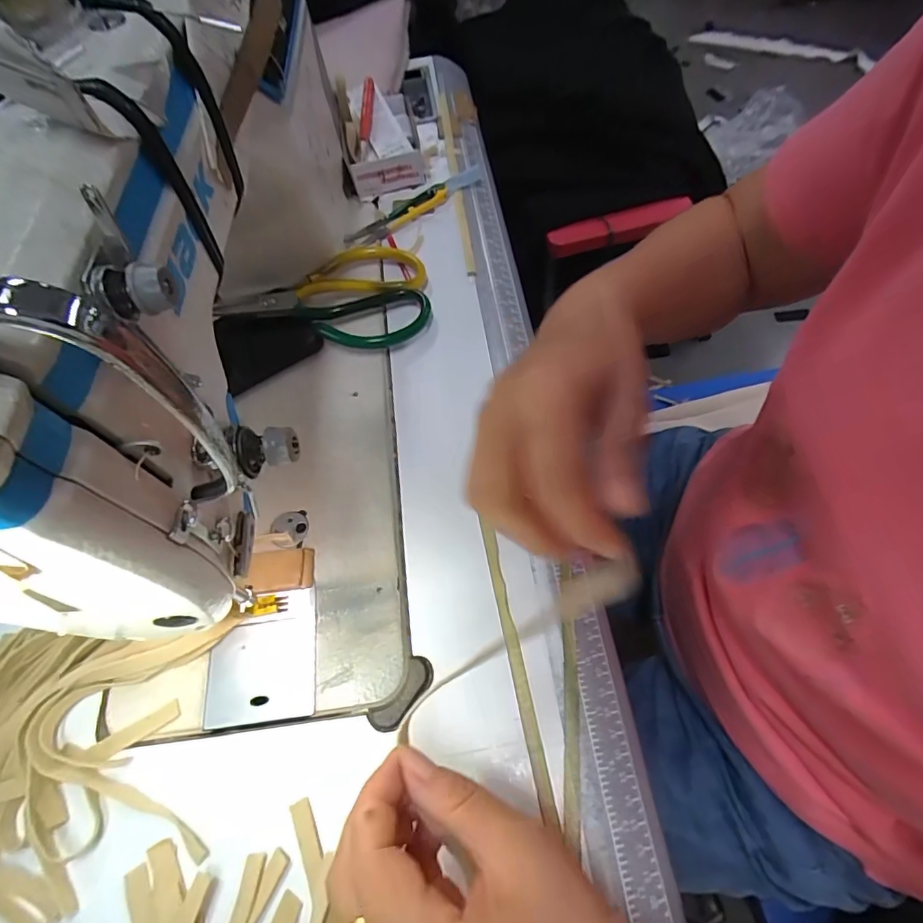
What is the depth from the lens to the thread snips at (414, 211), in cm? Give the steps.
Edges: (347, 245), (481, 169)
Real size across the line of sight ~ 14.2 cm
Size in pixels = sqrt((481 - 347)**2 + (245 - 169)**2) = 154 px
Focal length ~ 510 px
Depth = focal length * real size / size in pixels = 510 * 14.2 / 154 = 47.0 cm
